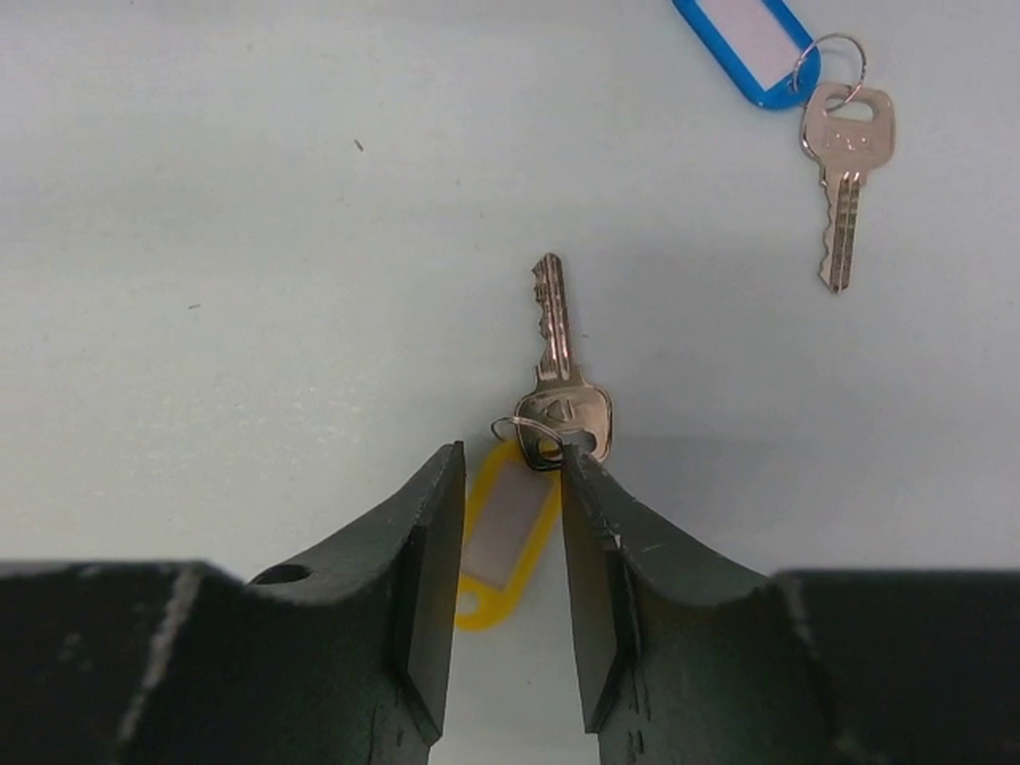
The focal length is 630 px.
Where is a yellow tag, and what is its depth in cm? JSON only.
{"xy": [512, 510], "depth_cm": 15.8}
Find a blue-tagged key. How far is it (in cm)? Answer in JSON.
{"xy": [756, 39], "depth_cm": 15.8}
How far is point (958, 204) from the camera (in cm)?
16.6
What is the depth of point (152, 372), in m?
0.150
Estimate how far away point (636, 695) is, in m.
0.064
